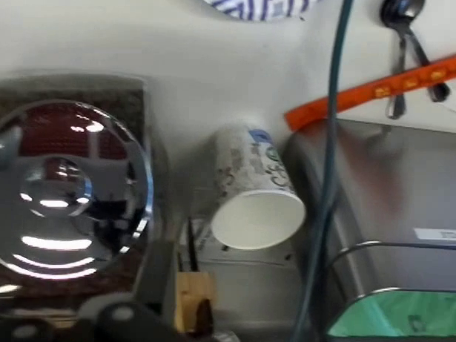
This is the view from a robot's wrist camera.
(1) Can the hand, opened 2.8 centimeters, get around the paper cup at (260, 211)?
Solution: No
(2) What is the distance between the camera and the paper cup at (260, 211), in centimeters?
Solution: About 50.2 centimeters.
